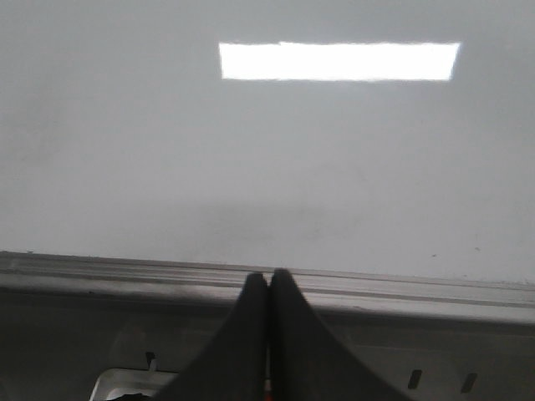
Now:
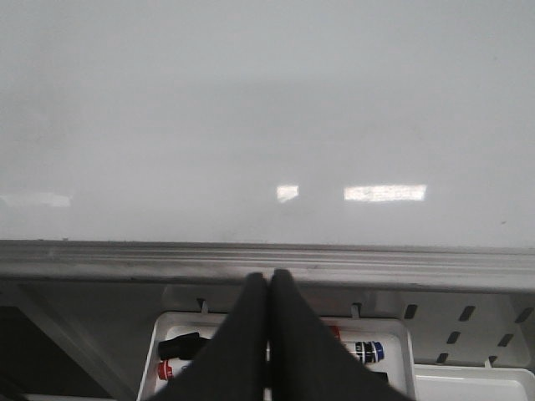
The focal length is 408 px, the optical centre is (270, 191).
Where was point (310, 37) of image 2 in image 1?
[276, 93]
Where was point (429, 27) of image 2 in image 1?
[369, 94]
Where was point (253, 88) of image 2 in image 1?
[226, 129]
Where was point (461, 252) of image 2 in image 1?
[398, 281]
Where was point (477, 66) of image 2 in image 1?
[407, 126]
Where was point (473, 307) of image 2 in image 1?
[420, 372]
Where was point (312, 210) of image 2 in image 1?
[269, 235]
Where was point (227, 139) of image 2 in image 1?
[199, 169]
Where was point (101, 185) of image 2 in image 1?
[76, 203]
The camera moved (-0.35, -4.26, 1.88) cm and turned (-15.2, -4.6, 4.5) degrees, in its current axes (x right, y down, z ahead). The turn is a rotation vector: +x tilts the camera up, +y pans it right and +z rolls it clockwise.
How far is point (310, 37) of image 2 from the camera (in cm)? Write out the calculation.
Match in image 1: (276, 93)
Lens distortion: small
With the camera's turn undone = (276, 93) rotated by (15.2, 4.6, -4.5) degrees = (298, -35)
Shift in y = -35 - 37 = -72 px
Pixels from centre = -35 - 191 = -226 px
Depth = (focal length * move down - pixels from centre * move ahead) / shift = (408 * (-4.26) - (-226) * 1.88) / (-72) = (-1738.08 - (-424.88)) / (-72) = -1313.2 / (-72) = 18.2 cm
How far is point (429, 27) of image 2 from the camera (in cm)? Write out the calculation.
Match in image 1: (369, 94)
Lens distortion: small
With the camera's turn undone = (369, 94) rotated by (15.2, 4.6, -4.5) degrees = (404, -46)
Shift in y = -46 - 27 = -73 px
Pixels from centre = -46 - 191 = -237 px
Depth = (focal length * move down - pixels from centre * move ahead) / shift = (408 * (-4.26) - (-237) * 1.88) / (-73) = (-1738.08 - (-445.56)) / (-73) = -1292.52 / (-73) = 17.7 cm
